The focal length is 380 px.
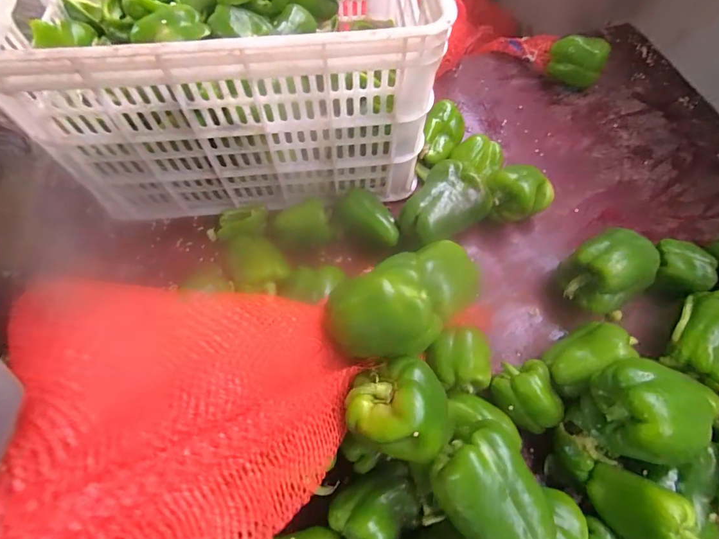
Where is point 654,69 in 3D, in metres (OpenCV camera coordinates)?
(0.587, -0.398, 0.746)

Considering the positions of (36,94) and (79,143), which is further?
(79,143)

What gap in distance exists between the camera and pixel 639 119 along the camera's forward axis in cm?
69.9

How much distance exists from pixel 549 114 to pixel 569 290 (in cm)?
37.4

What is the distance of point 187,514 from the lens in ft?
0.746

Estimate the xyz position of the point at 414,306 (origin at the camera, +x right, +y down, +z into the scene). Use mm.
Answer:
(49, 32, 335)

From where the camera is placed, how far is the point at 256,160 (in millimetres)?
527

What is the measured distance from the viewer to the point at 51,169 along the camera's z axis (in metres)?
1.166

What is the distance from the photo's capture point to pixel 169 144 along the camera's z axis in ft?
1.597

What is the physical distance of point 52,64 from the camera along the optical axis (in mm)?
365

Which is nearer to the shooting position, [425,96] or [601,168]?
[425,96]

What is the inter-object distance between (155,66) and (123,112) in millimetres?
88

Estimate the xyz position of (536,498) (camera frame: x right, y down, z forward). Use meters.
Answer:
(0.152, 0.197, 0.327)

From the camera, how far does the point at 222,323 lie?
260 mm

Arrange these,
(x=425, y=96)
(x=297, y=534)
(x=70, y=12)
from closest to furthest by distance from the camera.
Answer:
(x=297, y=534) < (x=425, y=96) < (x=70, y=12)

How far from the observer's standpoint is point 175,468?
0.226m

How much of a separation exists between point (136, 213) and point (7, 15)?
26.8cm

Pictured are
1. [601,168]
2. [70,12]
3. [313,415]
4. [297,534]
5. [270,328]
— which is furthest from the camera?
[601,168]

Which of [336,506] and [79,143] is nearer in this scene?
[336,506]

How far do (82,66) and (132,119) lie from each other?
78mm

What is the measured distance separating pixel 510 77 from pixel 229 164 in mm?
581

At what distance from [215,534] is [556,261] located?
55.3cm

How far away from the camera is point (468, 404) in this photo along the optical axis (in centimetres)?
44.1
